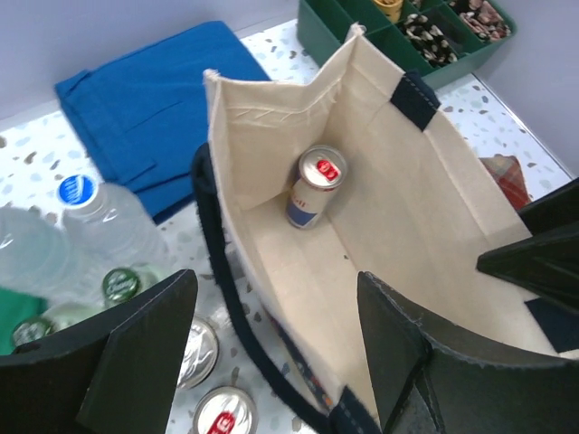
### How far apart are the bag at (412, 216) and the red plaid cloth at (503, 167) in real space, point to point?
A) 0.095 metres
B) 0.527 metres
C) 0.168 metres
D) 0.297 metres
D

### Can you estimate how wide the red-tabbed can at (322, 167) actually is?
A) 0.082 metres
B) 0.045 metres
C) 0.013 metres
D) 0.024 metres
B

### Could you estimate how far the red-tabbed can at (322, 167) is from the camera?
A) 0.100 metres
B) 0.375 metres
C) 0.194 metres
B

